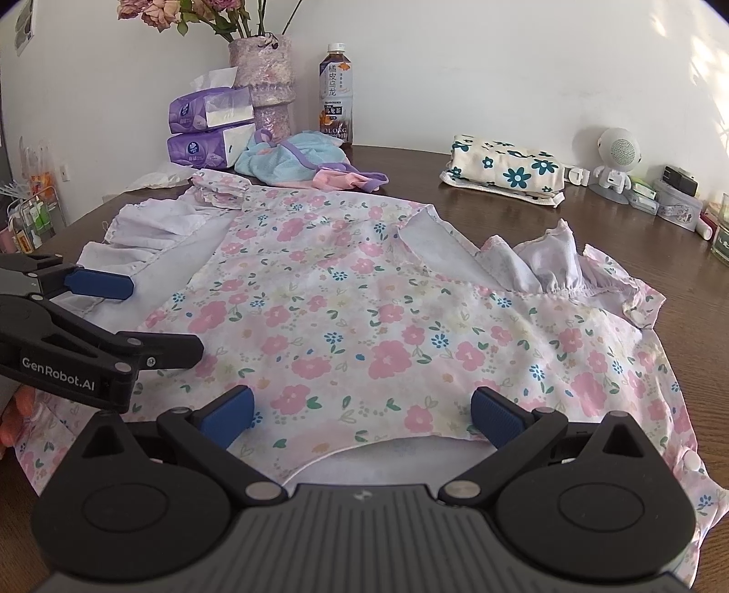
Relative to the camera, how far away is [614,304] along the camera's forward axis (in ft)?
0.688

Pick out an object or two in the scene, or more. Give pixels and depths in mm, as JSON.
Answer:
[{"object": "dress", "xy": [365, 310], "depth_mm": 215}]

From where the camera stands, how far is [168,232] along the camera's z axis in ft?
0.959

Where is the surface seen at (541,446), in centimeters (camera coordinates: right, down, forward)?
(4.1, 3.2, 6.9)

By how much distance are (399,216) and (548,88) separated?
1.494ft

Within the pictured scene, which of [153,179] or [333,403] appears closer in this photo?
[333,403]

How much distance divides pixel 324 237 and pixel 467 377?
0.177 m

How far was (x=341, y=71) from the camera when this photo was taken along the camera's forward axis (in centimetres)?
50.9

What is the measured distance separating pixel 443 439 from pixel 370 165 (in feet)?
1.493

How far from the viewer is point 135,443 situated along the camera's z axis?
61 mm

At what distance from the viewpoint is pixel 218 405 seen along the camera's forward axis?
10.9 cm

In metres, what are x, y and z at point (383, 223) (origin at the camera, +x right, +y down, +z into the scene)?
(0.015, -0.075, 0.296)

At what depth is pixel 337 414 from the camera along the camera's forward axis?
0.152m

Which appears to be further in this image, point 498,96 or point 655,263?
point 498,96

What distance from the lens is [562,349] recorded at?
0.184 m

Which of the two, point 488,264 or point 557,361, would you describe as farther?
point 488,264

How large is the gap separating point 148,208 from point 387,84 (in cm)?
49.3

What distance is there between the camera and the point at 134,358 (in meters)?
0.126
